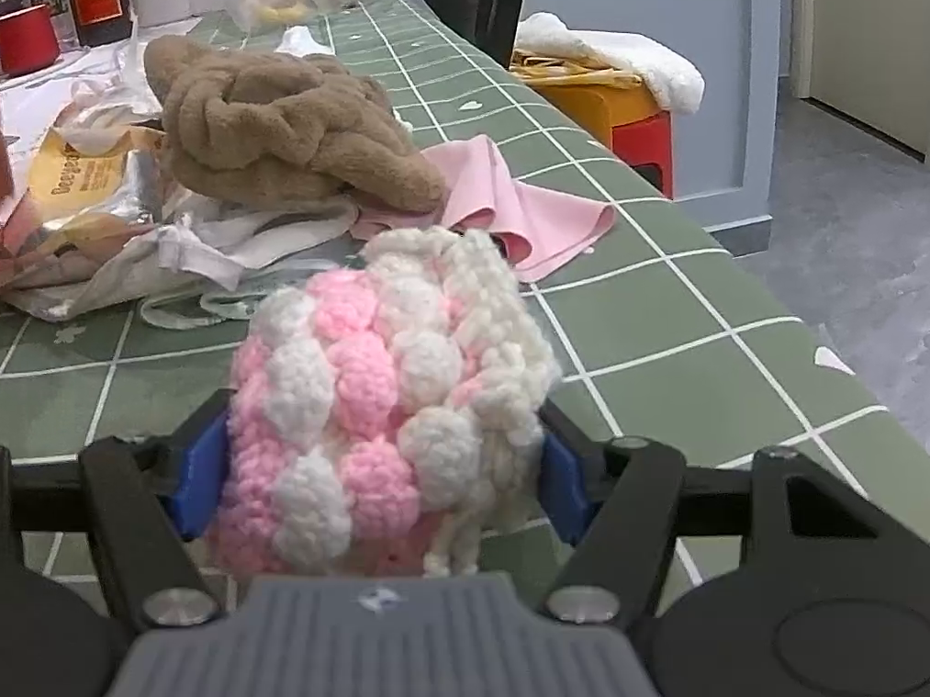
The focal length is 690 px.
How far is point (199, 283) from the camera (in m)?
0.23
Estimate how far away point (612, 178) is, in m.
0.29
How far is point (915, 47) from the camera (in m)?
1.77
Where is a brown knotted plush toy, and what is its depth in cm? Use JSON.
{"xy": [258, 129], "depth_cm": 22.6}
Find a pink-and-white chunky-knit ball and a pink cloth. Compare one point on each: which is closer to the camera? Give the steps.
Pink-and-white chunky-knit ball: at (391, 387), depth ≈ 11.4 cm
Pink cloth: at (543, 229), depth ≈ 24.4 cm
Depths: 11.4 < 24.4
Closer to the camera: pink-and-white chunky-knit ball
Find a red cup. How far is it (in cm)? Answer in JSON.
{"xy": [24, 34], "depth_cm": 84.2}
